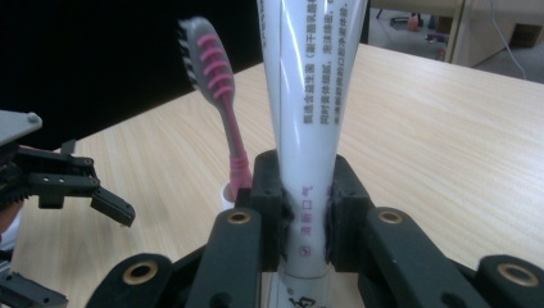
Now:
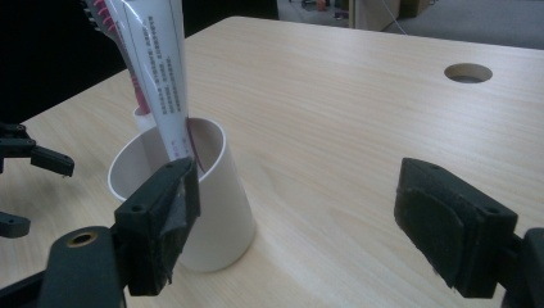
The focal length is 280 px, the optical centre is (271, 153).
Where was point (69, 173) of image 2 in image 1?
[128, 224]
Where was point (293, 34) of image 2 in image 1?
[409, 70]
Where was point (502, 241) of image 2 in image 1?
on the gripper
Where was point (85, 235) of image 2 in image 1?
on the gripper
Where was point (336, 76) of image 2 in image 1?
[483, 145]
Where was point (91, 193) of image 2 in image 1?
[148, 250]
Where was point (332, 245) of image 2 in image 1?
out of view
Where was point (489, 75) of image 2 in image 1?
out of view
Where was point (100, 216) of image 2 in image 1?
hidden
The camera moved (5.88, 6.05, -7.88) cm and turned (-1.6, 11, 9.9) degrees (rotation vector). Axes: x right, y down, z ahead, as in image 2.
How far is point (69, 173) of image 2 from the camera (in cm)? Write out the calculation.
In image 1: (128, 224)
Lens distortion: small
Without the rotation = (128, 224) rotated by (1.6, -11, -9.9) degrees = (70, 255)
Parallax in y = 255 − 173 = 82 px
Pixels from centre = 255 − 153 = 102 px
Depth = (focal length × move down − pixels from centre × move ahead) ÷ parallax = (280 × 6.05 − 102 × (-7.88)) ÷ 82 = (1694 − (-803.76)) ÷ 82 = 2497.76 ÷ 82 = 30.5 cm
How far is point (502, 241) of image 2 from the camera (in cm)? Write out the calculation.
In image 1: it moves with the camera, so can't triangulate
Depth ≈ 6.5 cm
